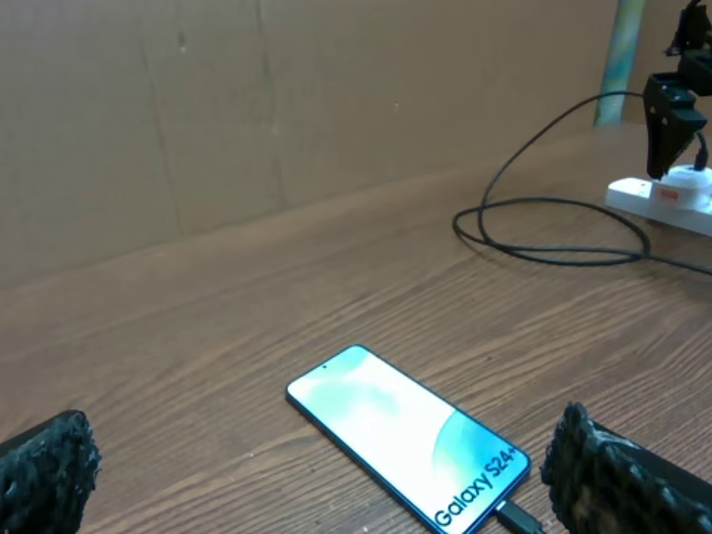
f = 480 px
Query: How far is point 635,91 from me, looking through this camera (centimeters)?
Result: 96.7 centimeters
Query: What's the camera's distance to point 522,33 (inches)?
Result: 31.2 inches
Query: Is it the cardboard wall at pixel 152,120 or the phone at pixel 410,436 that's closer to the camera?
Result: the phone
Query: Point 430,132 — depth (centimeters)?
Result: 76.5 centimeters
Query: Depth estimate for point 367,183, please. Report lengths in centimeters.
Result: 73.8 centimeters
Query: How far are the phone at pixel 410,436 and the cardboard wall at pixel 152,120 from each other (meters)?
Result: 0.455 meters
